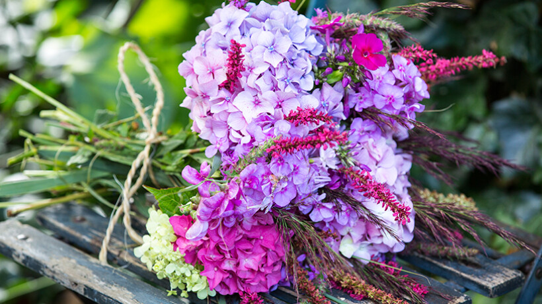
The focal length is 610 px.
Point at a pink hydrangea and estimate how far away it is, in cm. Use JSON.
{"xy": [243, 256], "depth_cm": 70.1}
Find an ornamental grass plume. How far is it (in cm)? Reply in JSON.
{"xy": [449, 154], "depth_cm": 81.6}
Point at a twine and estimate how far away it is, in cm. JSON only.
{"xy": [145, 153], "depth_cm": 82.6}
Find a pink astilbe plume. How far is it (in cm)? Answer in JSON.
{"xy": [445, 64], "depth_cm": 77.7}
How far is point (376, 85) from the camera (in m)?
0.724
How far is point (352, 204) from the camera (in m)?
0.715
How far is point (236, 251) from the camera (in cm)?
70.6
